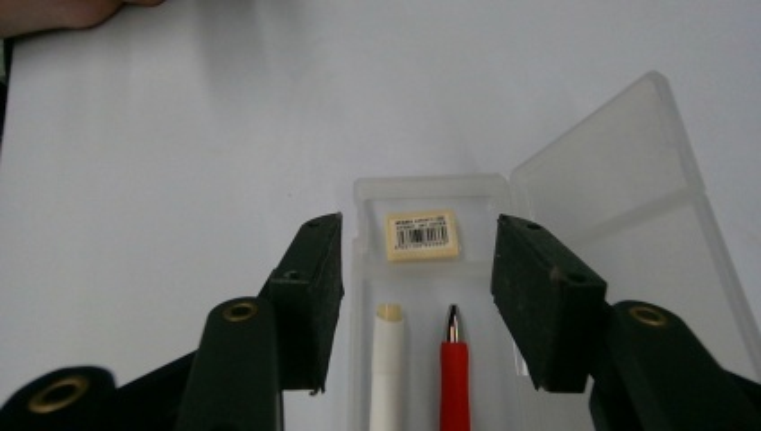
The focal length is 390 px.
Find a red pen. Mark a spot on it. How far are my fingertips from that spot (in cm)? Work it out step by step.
Where the fingertips would meet: pixel (410, 238), depth: about 11.2 cm
Red pen: pixel (453, 378), depth: about 15.6 cm
Ahead = object depth - fingertip depth = 15.6 - 11.2 = 4.4 cm
Right of the fingertips: about 2.0 cm
Down from the fingertips: about 5.9 cm
Distance = sqrt(ahead^2 + right^2 + down^2) = sqrt(4.4^2 + 2.0^2 + 5.9^2) = 7.6 cm
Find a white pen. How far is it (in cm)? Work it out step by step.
Position in the image: (388, 372)
Edge pixels: (371, 366), (404, 367)
Span in pixels = sqrt((404 - 371)^2 + (367 - 366)^2) = 33 px
Real span: about 1.4 cm
Depth = focal length * real span / span in pixels = 390 * 1.4 / 33 = 16.5 cm
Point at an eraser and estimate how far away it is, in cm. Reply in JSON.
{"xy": [422, 236], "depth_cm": 17.6}
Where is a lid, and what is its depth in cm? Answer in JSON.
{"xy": [629, 189], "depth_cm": 17.6}
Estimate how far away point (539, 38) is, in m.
0.24
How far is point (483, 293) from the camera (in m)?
0.18
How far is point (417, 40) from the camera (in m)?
0.24
